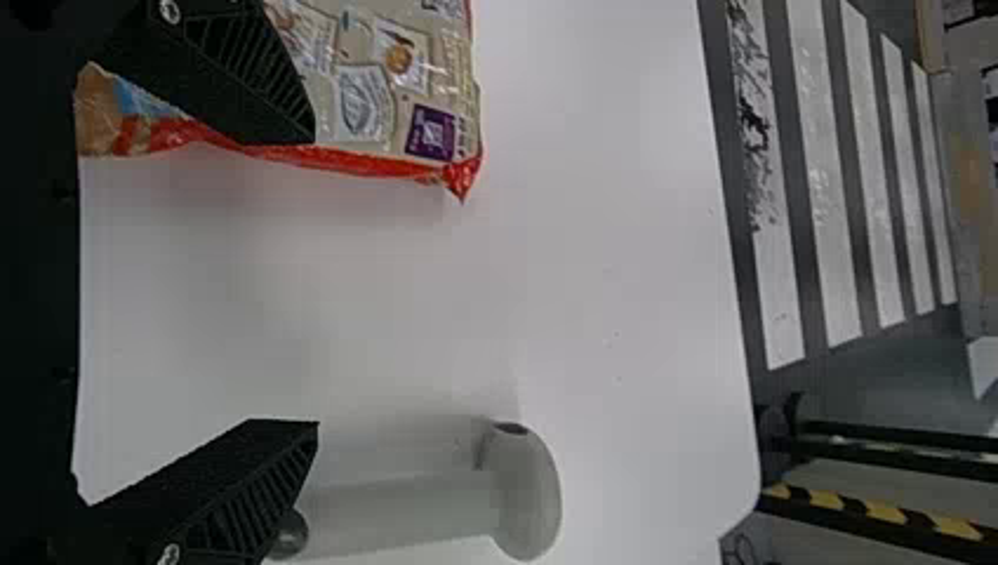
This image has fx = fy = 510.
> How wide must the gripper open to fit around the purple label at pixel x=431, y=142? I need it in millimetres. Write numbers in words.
Twenty-five millimetres
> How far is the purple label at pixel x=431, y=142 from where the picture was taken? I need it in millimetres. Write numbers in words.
Two hundred seventy-three millimetres
